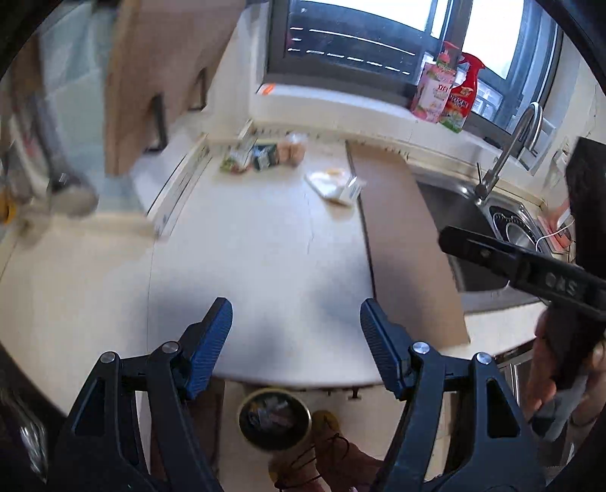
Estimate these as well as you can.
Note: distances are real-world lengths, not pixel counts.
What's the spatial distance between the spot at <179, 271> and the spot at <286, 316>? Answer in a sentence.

My estimate is 166 millimetres.

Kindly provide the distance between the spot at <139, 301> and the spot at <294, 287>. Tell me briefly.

Best guess: 226 millimetres.

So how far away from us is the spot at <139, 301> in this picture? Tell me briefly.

Around 268 millimetres.

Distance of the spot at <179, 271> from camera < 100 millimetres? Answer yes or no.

No.

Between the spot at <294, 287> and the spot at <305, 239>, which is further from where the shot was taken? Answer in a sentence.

The spot at <305, 239> sits farther back.

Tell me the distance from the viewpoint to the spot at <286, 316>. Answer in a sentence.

It's 293 millimetres away.

